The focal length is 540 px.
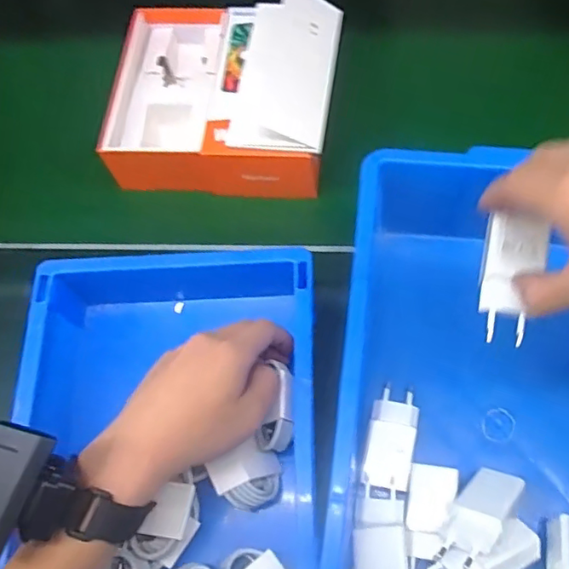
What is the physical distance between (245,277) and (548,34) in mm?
808

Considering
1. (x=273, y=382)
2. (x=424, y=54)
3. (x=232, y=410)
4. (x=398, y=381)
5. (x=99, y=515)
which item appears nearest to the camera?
(x=99, y=515)

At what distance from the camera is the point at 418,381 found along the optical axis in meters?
0.418

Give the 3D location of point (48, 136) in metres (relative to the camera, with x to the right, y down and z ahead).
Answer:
(-0.271, -0.167, 0.703)

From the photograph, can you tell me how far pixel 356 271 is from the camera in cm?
37.1

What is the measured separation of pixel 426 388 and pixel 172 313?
221mm

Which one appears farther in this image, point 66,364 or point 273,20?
point 273,20

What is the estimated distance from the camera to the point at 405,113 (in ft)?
3.780

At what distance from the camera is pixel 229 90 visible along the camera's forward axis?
530 mm

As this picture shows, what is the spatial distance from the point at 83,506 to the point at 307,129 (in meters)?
0.340

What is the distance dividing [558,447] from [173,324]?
0.329 metres

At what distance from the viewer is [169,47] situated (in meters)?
0.613

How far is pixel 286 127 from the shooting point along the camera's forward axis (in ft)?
1.601

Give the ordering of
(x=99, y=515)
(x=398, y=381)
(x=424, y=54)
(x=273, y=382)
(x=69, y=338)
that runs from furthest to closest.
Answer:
(x=424, y=54) > (x=69, y=338) > (x=398, y=381) > (x=273, y=382) > (x=99, y=515)

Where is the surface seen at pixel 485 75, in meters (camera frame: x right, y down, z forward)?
(0.387, -0.393, 1.050)

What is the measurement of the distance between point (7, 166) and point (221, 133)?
30.4 centimetres

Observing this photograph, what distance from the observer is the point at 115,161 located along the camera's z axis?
1.695 ft

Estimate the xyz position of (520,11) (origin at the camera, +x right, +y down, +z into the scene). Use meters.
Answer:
(0.421, -0.477, 0.982)

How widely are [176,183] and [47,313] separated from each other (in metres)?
0.176

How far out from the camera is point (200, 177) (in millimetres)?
525

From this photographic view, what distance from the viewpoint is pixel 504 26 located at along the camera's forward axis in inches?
39.73

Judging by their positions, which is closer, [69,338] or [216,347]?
[216,347]
